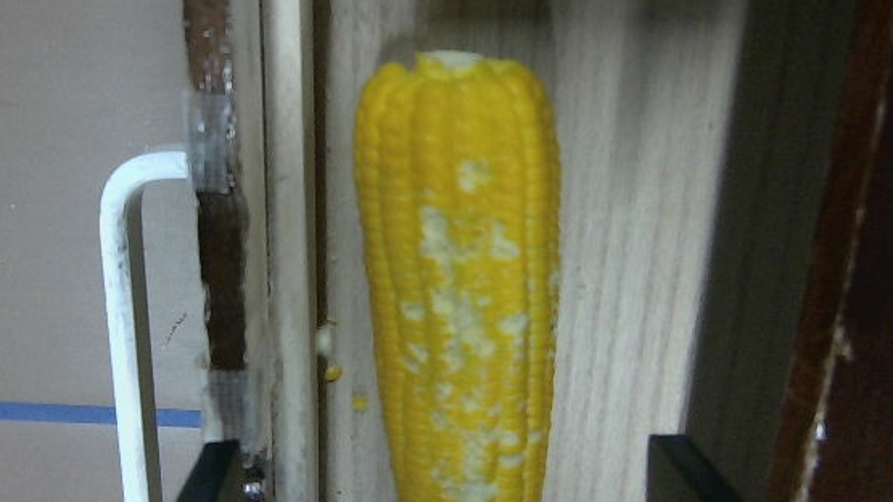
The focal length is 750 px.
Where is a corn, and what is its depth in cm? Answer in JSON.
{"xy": [454, 150], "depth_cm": 17.8}
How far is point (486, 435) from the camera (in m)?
0.203
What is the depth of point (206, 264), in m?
0.157
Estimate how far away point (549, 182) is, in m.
0.183
